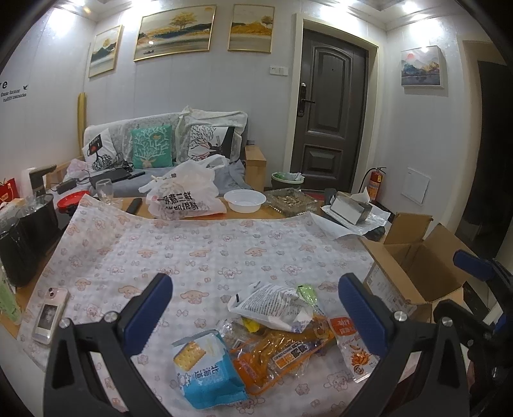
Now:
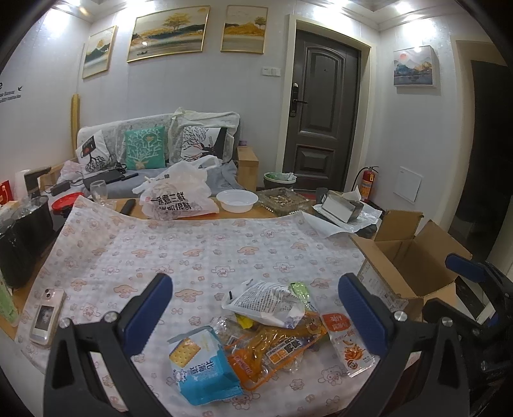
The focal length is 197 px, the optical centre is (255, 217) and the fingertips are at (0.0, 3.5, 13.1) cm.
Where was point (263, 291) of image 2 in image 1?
[270, 294]
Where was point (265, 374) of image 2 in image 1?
[271, 379]
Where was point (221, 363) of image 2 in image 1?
[226, 368]
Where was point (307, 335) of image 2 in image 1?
[314, 340]
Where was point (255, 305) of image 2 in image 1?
[262, 308]
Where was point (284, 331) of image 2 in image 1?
[291, 335]
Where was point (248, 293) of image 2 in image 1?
[255, 296]
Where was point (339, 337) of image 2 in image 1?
[346, 341]
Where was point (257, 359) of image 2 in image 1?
[263, 363]
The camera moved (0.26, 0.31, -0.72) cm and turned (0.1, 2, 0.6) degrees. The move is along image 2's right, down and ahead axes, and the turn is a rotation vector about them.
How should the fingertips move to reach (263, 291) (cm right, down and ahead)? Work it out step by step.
In image 1: (270, 294)
Lens distortion: small
Without the rotation = (270, 294) rotated by (-0.1, -2, -0.6) degrees = (264, 294)
Parallax in y = 294 - 291 = 3 px, too small to triangulate
Depth by eye ≈ 27.2 cm
Right of the camera ≈ 1.1 cm
Down from the camera ≈ 10.8 cm
Offset = (right, down, depth) - fingertips = (1.1, 10.8, 27.2) - (0.0, 3.5, 13.1) = (1.1, 7.3, 14.1) cm
Between the fingers? no
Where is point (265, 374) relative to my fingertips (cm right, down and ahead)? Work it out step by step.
In image 1: (271, 379)
Lens distortion: too large to triangulate
Depth by eye ≈ 19.1 cm
Right of the camera ≈ 1.3 cm
Down from the camera ≈ 20.1 cm
Offset = (right, down, depth) - fingertips = (1.3, 20.1, 19.1) - (0.0, 3.5, 13.1) = (1.3, 16.6, 6.0) cm
Between the fingers? no
